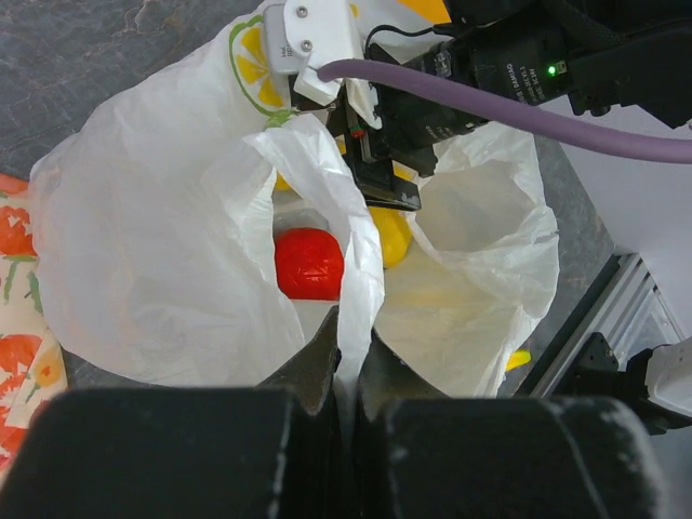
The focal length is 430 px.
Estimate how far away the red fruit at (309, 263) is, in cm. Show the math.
True span ≈ 6.4 cm
Endpoints: (309, 228), (309, 298)
Apparent span = 298 − 228 = 70 px
Distance from the camera = focal length × true span / apparent span = 430 × 6.4 / 70 = 39.3 cm
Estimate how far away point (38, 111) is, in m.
0.34
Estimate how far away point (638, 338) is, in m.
0.70
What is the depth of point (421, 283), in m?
0.38
